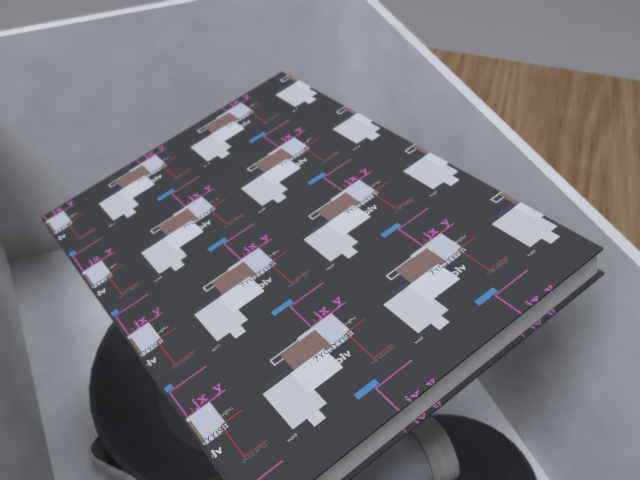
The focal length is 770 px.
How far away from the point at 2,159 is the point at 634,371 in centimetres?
38.3

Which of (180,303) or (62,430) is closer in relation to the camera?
(180,303)

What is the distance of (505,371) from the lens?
17.25 inches

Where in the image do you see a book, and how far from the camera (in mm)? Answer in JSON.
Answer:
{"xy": [312, 279], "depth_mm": 309}

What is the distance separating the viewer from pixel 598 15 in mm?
2206

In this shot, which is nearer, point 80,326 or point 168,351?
point 168,351

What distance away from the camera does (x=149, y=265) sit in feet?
1.130

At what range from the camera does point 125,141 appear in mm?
514

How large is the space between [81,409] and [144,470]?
0.078 metres

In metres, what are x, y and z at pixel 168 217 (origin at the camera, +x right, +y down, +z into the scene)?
(-0.072, -0.011, 0.367)

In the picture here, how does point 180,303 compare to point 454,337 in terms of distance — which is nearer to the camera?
point 454,337

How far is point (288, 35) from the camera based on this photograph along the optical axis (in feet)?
1.681

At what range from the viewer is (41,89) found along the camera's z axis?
18.34 inches

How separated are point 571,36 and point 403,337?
2.043 meters

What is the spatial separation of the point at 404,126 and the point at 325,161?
0.399ft

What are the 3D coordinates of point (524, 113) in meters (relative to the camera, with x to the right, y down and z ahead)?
(0.181, -0.112, 0.686)

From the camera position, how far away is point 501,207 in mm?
310

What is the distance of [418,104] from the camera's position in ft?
1.468
